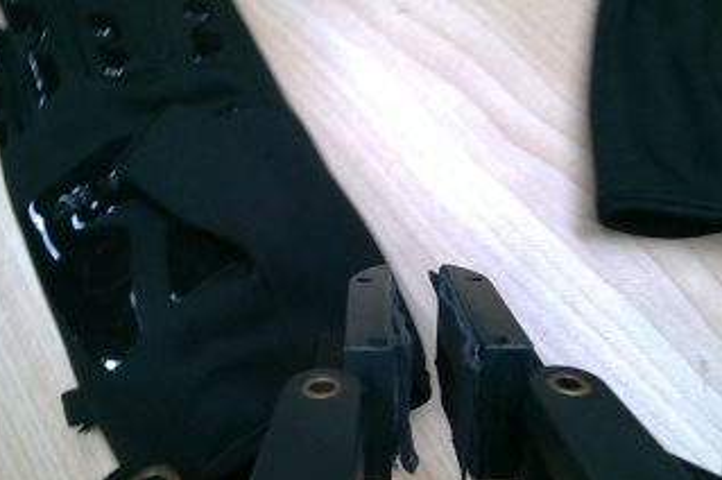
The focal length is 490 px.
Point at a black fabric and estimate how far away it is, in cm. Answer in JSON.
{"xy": [202, 243], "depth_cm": 14.9}
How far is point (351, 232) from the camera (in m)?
0.157
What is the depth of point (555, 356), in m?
0.150
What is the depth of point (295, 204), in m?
0.155
